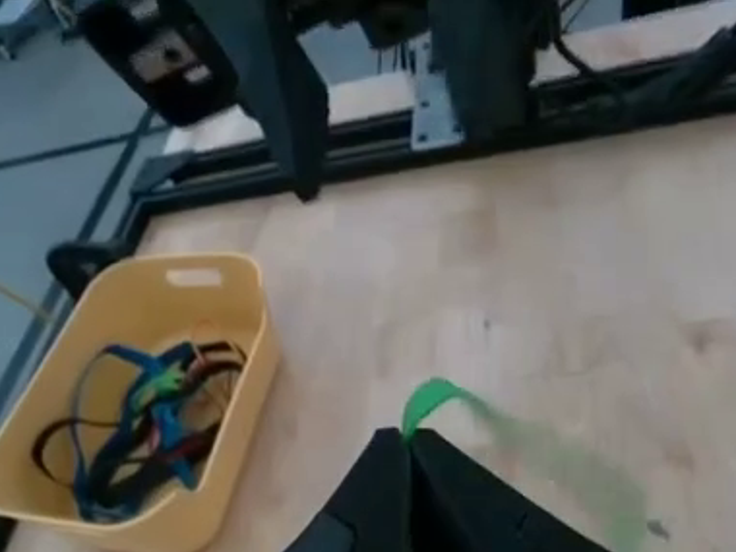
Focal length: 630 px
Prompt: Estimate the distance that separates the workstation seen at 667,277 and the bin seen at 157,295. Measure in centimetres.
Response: About 35.6 centimetres apart.

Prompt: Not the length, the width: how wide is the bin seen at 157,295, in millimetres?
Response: Around 150 millimetres, I'd say.

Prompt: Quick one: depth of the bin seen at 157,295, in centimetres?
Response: Roughly 46.9 centimetres.

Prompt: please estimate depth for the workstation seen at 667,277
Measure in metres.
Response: I'd say 0.408 metres.

